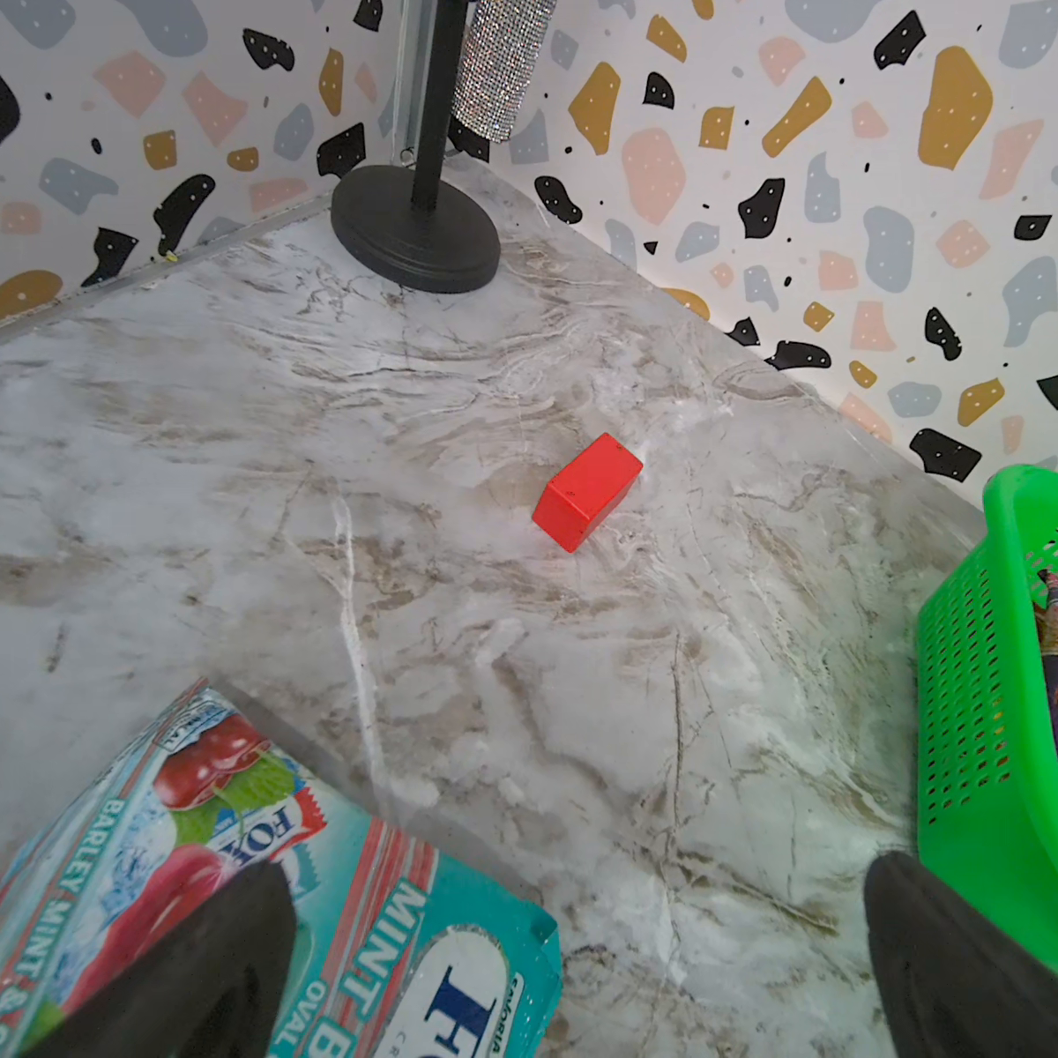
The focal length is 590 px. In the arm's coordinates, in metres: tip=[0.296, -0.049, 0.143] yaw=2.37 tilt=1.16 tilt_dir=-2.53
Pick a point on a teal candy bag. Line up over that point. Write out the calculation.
Teal candy bag: at (383, 924)
Where the gripper would land: (438, 955)
Gap right in the picture ≈ -0.016 m
Gap up in the picture ≈ 0.007 m
Picture right, in the arm's axes = (cos(yaw), sin(yaw)) = (cos(2.37), sin(2.37)) = (-0.717, 0.697)
Picture up, in the arm's axes = (-sin(yaw), cos(yaw)) = (-0.697, -0.717)
Move = gap right × picture right + gap up × picture up = -0.016 × (-0.717, 0.697) + 0.007 × (-0.697, -0.717) = (0.007, -0.016) m
Target = tip + move = (0.296, -0.049) + (0.007, -0.016) = (0.303, -0.065) m
Distance to move = √(0.007² + (-0.016)²) = 0.017 m
Lined up before moving (within 0.02 m)? 0.017 < 0.02, so yes
